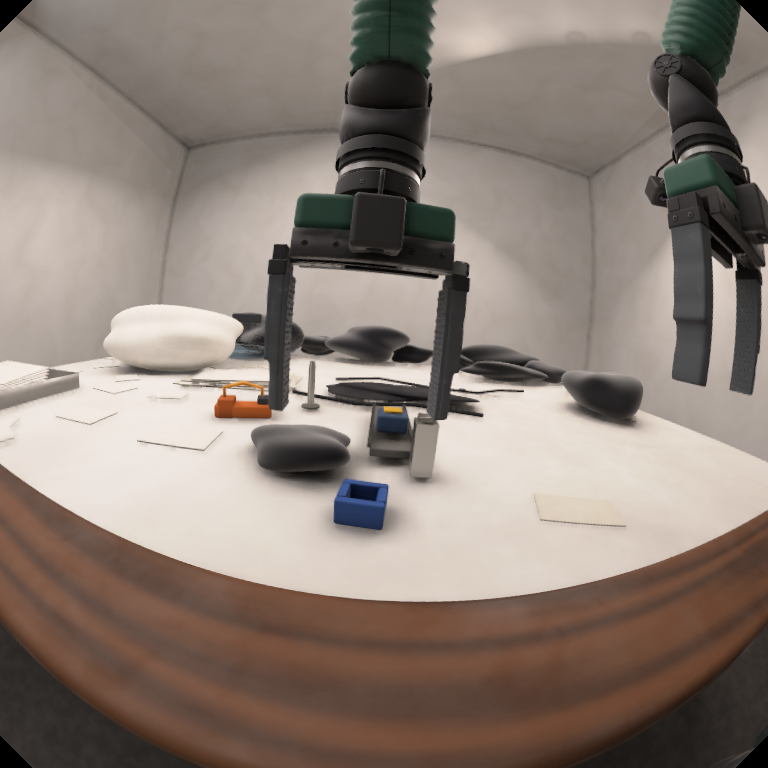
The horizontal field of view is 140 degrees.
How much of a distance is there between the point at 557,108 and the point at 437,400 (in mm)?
2969

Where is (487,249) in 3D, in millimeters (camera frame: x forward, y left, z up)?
(2647, -970, 1260)

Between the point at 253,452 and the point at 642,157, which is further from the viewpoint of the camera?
the point at 642,157

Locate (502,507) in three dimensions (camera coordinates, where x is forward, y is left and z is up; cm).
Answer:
(34.1, -14.3, -14.9)

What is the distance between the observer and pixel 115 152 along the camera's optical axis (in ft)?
4.730

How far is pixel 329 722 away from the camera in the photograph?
71 mm

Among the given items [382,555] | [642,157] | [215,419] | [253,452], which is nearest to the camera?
[382,555]

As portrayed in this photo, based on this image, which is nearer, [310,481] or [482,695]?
[482,695]

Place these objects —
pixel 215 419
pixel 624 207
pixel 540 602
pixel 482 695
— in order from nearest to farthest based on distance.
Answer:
pixel 482 695 < pixel 540 602 < pixel 215 419 < pixel 624 207

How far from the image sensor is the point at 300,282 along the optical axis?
8.872 feet

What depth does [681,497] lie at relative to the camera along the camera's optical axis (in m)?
0.318

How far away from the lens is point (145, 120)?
1586 mm

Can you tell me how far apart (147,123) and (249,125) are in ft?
3.549

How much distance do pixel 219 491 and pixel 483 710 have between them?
0.333 meters

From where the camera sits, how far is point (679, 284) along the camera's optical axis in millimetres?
122

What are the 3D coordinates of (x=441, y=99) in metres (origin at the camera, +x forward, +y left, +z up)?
(1.828, -0.480, 2.377)

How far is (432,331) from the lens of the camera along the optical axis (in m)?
2.782

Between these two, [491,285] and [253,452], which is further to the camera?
[491,285]

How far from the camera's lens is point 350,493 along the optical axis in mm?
326

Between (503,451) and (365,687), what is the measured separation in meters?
0.496

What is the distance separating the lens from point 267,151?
245.4cm

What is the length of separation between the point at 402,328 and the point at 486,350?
1163mm

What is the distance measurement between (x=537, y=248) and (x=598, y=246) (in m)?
0.747
